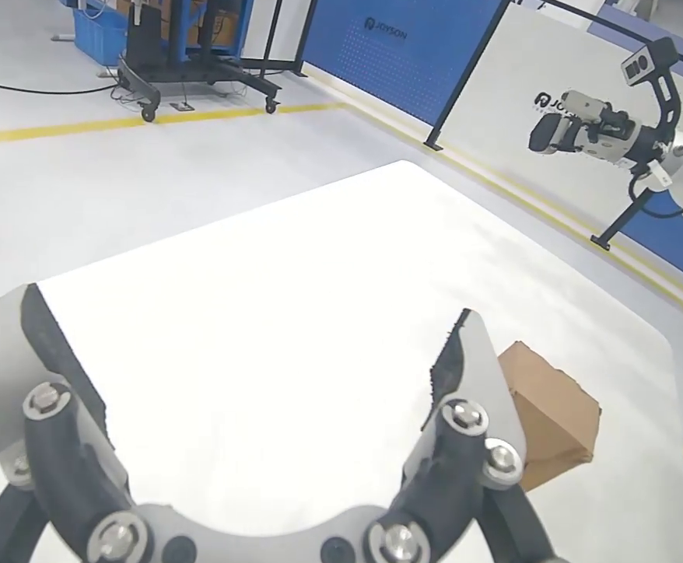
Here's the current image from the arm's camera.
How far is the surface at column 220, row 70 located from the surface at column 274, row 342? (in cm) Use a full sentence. The vector from the surface at column 220, row 70 to the surface at column 274, row 342 has a length of 263 cm.
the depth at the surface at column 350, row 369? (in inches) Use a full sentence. The camera is separated from the surface at column 350, row 369 by 14 in.
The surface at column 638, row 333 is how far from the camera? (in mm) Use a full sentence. In this image, the depth of the surface at column 638, row 333 is roughly 701 mm.
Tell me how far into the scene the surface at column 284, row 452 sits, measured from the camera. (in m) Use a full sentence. The depth of the surface at column 284, row 452 is 0.27 m.
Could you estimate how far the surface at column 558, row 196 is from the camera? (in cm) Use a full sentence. From where the picture was taken, the surface at column 558, row 196 is about 298 cm away.
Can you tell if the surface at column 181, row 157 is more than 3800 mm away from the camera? Nope
